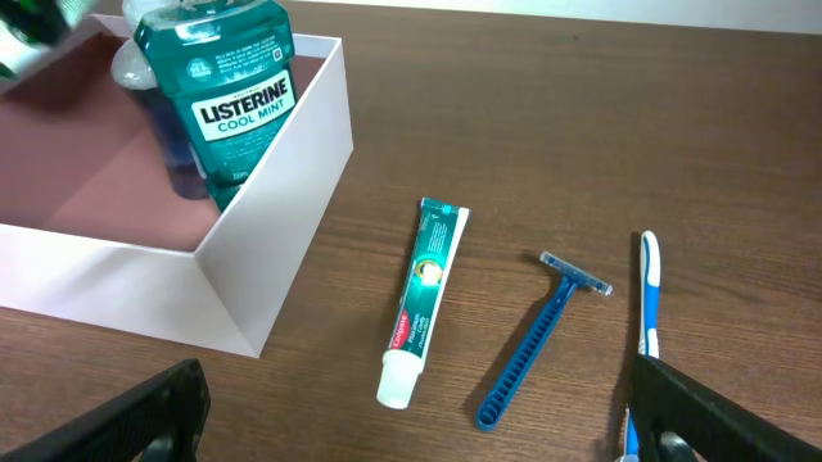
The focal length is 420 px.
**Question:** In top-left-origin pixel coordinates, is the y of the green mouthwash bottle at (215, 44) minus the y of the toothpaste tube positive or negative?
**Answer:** negative

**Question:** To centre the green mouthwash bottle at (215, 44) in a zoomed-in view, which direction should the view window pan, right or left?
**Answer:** left

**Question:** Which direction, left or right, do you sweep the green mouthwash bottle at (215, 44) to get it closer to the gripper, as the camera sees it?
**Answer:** right

